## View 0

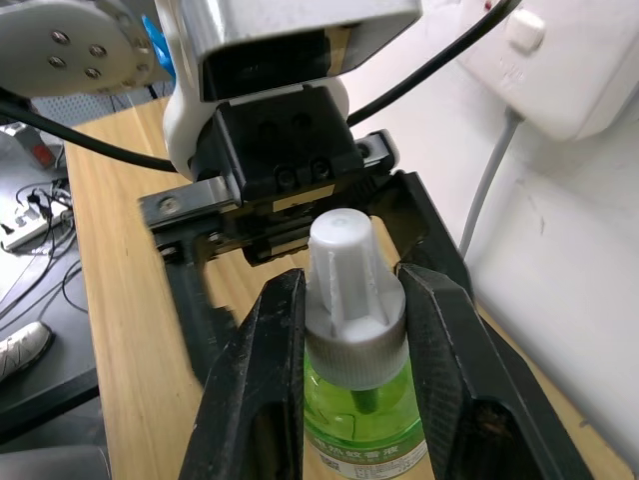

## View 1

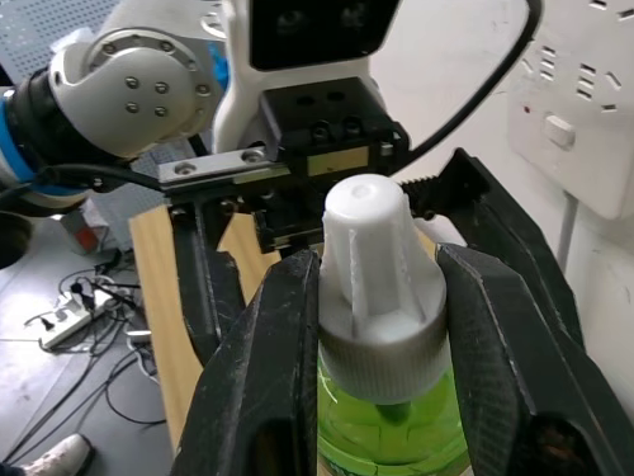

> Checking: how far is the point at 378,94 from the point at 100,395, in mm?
roughly 1279 mm
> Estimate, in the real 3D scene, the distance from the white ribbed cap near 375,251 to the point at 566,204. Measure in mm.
roughly 271 mm
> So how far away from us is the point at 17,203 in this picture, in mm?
roughly 247 mm
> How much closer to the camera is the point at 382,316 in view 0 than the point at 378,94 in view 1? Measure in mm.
72 mm
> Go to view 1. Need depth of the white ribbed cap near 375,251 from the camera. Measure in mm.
roughly 83 mm
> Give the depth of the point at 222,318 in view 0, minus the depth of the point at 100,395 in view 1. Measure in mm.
-1125 mm
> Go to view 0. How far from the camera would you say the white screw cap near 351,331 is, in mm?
roughly 85 mm
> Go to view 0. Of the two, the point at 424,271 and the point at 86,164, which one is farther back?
the point at 86,164
